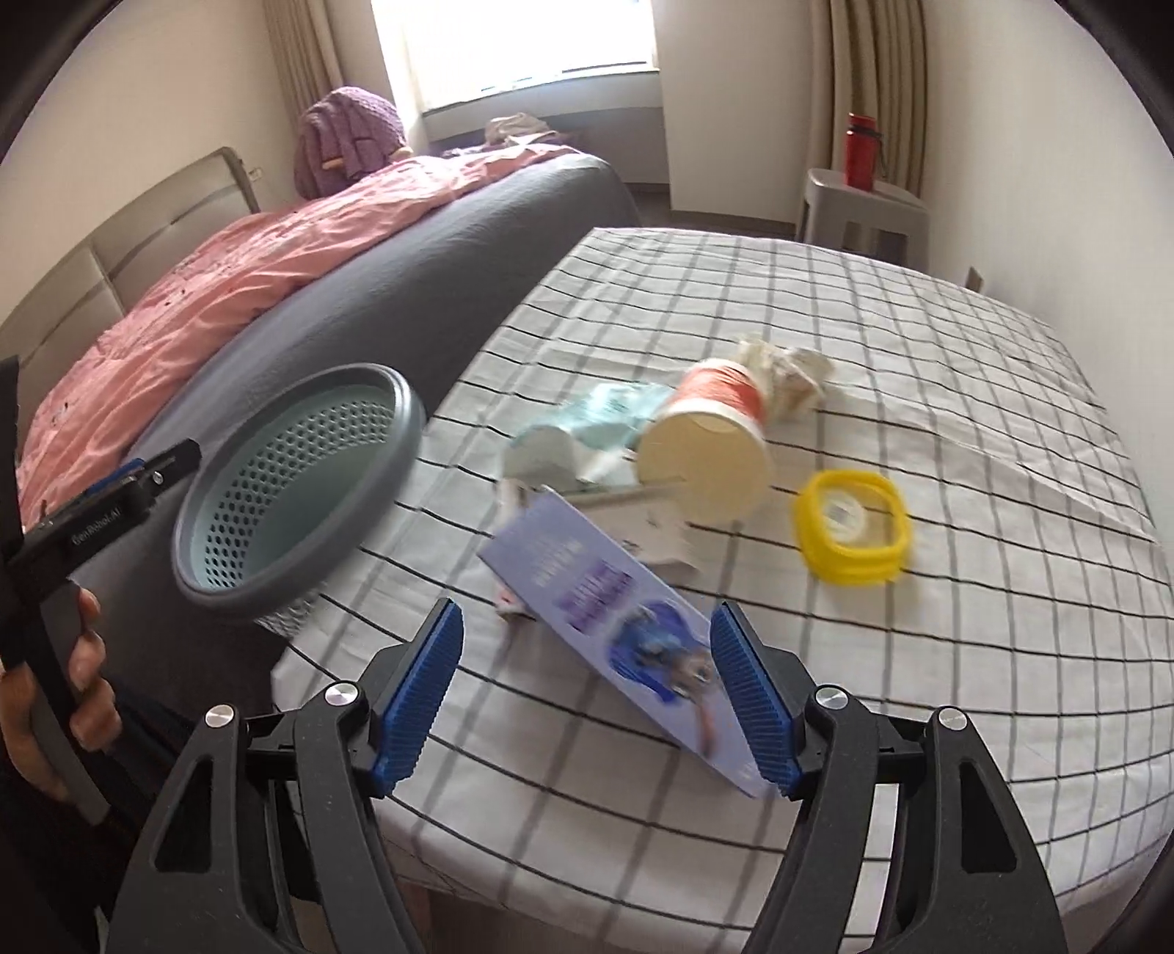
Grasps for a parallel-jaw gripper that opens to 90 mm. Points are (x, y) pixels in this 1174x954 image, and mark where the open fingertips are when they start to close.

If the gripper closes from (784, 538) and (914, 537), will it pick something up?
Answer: Yes

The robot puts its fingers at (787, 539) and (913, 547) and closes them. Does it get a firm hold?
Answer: Yes

